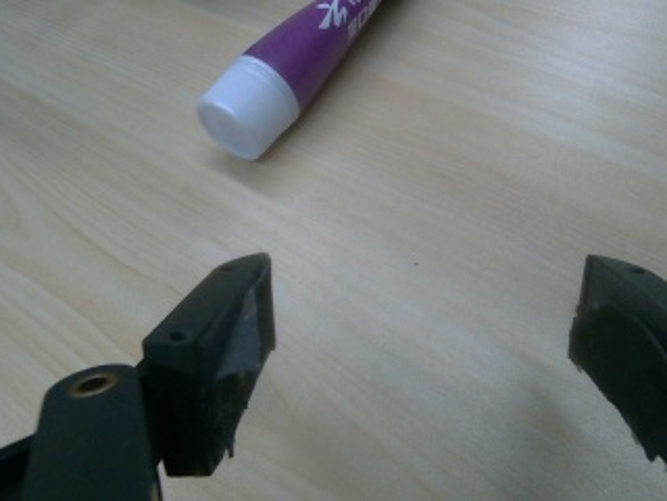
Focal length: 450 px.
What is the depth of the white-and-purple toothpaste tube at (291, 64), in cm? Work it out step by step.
True size ≈ 2.6 cm
Edges: (261, 37), (318, 88)
Size in pixels = √((318 − 261)² + (88 − 37)²) = 76 px
Distance = focal length × true size / size in pixels = 450 × 2.6 / 76 = 15.4 cm
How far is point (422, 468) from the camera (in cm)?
11.5
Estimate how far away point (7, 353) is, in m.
0.141
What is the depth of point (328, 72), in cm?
17.2
